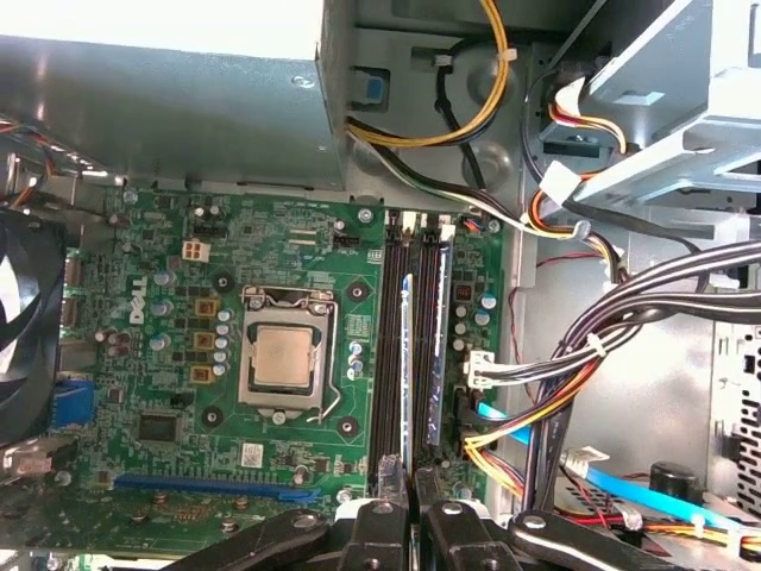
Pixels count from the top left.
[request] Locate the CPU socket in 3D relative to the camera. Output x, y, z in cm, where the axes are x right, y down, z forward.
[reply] -4.9, 1.8, 26.0
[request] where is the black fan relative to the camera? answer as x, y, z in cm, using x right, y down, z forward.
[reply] -14.6, -2.1, 19.6
